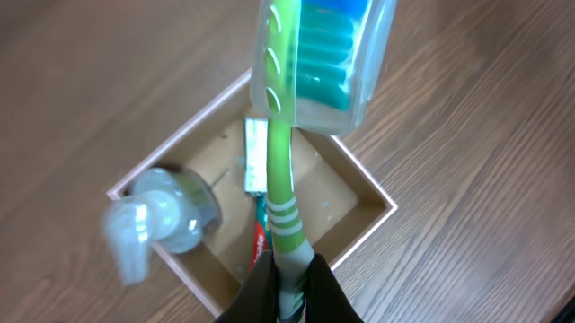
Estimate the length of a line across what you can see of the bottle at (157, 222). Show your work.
True size ≈ 7.4 cm
Opposite edges: (133, 183), (177, 253)
Size in the image = √((177 − 133)² + (253 − 183)²) = 83 px
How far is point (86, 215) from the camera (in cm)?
35.8
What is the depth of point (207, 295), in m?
0.265
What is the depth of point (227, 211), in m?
0.366
